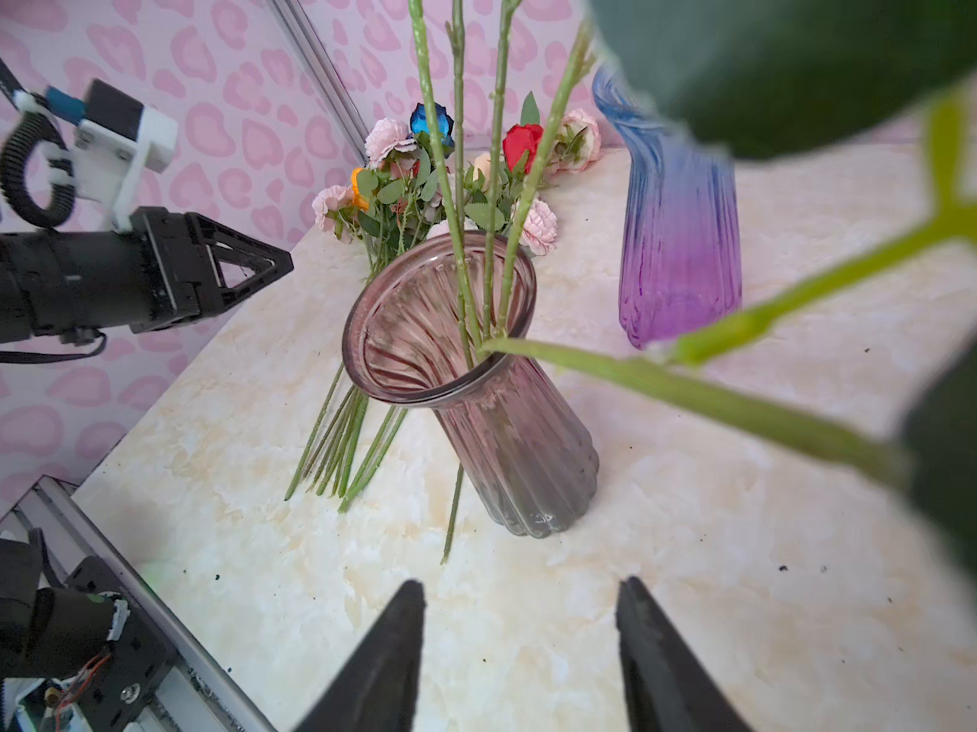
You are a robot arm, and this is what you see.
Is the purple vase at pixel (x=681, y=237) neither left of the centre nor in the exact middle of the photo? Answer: yes
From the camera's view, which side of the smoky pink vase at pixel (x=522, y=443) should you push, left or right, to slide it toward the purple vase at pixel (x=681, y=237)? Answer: left
